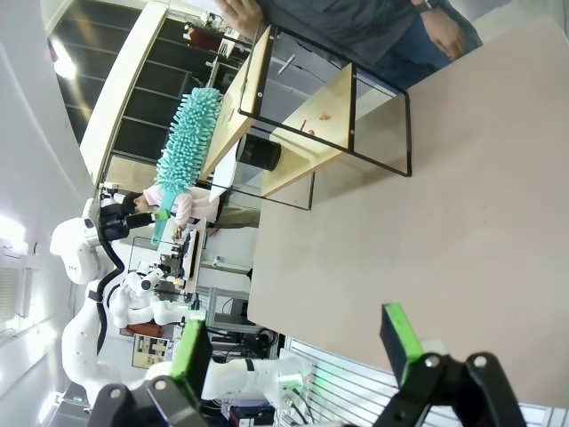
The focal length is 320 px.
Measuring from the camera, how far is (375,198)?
2.255 ft

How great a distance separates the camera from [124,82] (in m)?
5.02

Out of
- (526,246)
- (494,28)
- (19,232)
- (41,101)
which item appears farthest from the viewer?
(19,232)

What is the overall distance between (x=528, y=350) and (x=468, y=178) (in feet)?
0.95

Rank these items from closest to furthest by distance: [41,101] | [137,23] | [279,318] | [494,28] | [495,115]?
[495,115]
[279,318]
[494,28]
[41,101]
[137,23]

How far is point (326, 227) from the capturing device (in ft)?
2.78

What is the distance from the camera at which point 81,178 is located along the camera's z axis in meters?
4.04

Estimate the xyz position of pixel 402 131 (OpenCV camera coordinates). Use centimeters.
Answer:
(25.3, -19.2, 64.0)

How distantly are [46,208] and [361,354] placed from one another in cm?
367.7

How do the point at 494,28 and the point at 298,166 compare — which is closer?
the point at 298,166

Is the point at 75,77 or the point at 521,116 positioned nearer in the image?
the point at 521,116

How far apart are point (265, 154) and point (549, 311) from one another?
2.321 ft

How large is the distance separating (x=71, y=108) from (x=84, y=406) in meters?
5.00

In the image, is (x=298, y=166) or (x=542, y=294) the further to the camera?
(x=298, y=166)

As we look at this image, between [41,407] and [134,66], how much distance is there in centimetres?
594.4

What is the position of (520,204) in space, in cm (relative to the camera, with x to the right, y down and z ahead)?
(33.7, -2.3, 37.0)

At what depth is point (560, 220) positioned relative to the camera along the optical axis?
30.7 centimetres

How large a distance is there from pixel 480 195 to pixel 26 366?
409.4 centimetres

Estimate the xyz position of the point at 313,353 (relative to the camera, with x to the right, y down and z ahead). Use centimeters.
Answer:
(9.5, 44.4, 100.2)

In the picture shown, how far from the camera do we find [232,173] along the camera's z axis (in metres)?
2.00

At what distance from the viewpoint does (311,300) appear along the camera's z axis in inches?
32.86

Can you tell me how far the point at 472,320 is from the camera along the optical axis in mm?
407

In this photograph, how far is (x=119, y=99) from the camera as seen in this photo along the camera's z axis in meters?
5.01
